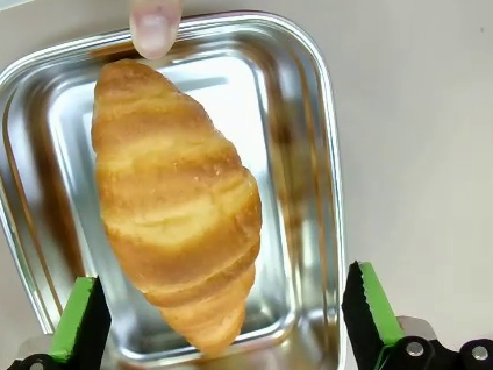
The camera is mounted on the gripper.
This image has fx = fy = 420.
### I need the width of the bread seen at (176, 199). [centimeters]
Looks like 6.5 centimeters.

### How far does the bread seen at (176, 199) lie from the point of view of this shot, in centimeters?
15.9 centimeters or so.

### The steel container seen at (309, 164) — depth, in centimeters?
The steel container seen at (309, 164) sits about 17.0 centimeters away.

